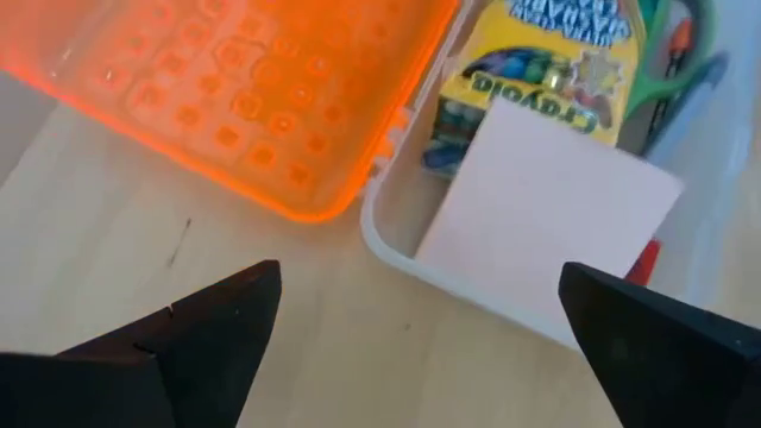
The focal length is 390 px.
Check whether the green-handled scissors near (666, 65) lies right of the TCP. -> Yes.
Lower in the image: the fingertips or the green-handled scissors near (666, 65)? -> The fingertips.
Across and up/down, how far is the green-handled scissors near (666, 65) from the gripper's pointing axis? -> Right: 13.8 cm, up: 6.2 cm.
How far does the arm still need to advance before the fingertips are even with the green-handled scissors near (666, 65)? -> 11.9 cm.
